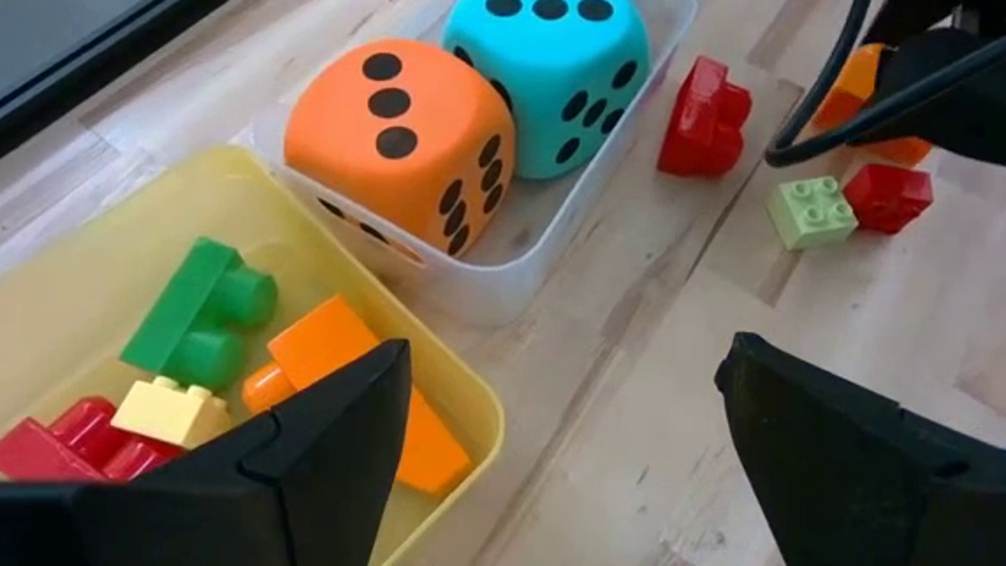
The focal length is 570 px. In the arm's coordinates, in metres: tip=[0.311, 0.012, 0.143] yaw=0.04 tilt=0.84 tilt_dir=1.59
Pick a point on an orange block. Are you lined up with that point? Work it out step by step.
Orange block: at (329, 336)
Going straight down, the gripper lands at: (529, 475)
Gap right in the picture ≈ -0.086 m
Gap up in the picture ≈ 0.051 m
Picture right, in the arm's axes = (cos(yaw), sin(yaw)) = (cos(0.04), sin(0.04)) = (0.999, 0.040)
Picture up, in the arm's axes = (-sin(yaw), cos(yaw)) = (-0.040, 0.999)
Move = gap right × picture right + gap up × picture up = -0.086 × (0.999, 0.040) + 0.051 × (-0.040, 0.999) = (-0.088, 0.048) m
Goal = tip + move = (0.311, 0.012) + (-0.088, 0.048) = (0.223, 0.060) m
Length of the move = √((-0.088)² + 0.048²) = 0.100 m
Lined up (within 0.02 m)? 0.100 ≥ 0.02, so no
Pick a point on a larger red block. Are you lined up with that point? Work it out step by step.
Larger red block: at (76, 450)
Going straight down, the gripper lands at: (529, 475)
Gap right in the picture ≈ -0.179 m
Gap up in the picture ≈ 0.004 m
Picture right, in the arm's axes = (cos(yaw), sin(yaw)) = (cos(0.04), sin(0.04)) = (0.999, 0.040)
Picture up, in the arm's axes = (-sin(yaw), cos(yaw)) = (-0.040, 0.999)
Move = gap right × picture right + gap up × picture up = -0.179 × (0.999, 0.040) + 0.004 × (-0.040, 0.999) = (-0.179, -0.003) m
Goal = tip + move = (0.311, 0.012) + (-0.179, -0.003) = (0.132, 0.009) m
Length of the move = √((-0.179)² + (-0.003)²) = 0.179 m
Lined up (within 0.02 m)? 0.179 ≥ 0.02, so no
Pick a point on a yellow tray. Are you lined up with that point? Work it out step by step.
Yellow tray: at (37, 333)
Going straight down, the gripper lands at: (529, 475)
Gap right in the picture ≈ -0.221 m
Gap up in the picture ≈ 0.056 m
Picture right, in the arm's axes = (cos(yaw), sin(yaw)) = (cos(0.04), sin(0.04)) = (0.999, 0.040)
Picture up, in the arm's axes = (-sin(yaw), cos(yaw)) = (-0.040, 0.999)
Move = gap right × picture right + gap up × picture up = -0.221 × (0.999, 0.040) + 0.056 × (-0.040, 0.999) = (-0.223, 0.047) m
Goal = tip + move = (0.311, 0.012) + (-0.223, 0.047) = (0.088, 0.059) m
Length of the move = √((-0.223)² + 0.047²) = 0.228 m
Lined up (within 0.02 m)? 0.228 ≥ 0.02, so no
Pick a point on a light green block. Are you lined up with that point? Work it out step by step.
Light green block: at (811, 211)
Going straight down, the gripper lands at: (529, 475)
Gap right in the picture ≈ 0.147 m
Gap up in the picture ≈ 0.126 m
Picture right, in the arm's axes = (cos(yaw), sin(yaw)) = (cos(0.04), sin(0.04)) = (0.999, 0.040)
Picture up, in the arm's axes = (-sin(yaw), cos(yaw)) = (-0.040, 0.999)
Move = gap right × picture right + gap up × picture up = 0.147 × (0.999, 0.040) + 0.126 × (-0.040, 0.999) = (0.142, 0.132) m
Goal = tip + move = (0.311, 0.012) + (0.142, 0.132) = (0.453, 0.144) m
Length of the move = √(0.142² + 0.132²) = 0.194 m
Lined up (within 0.02 m)? 0.194 ≥ 0.02, so no
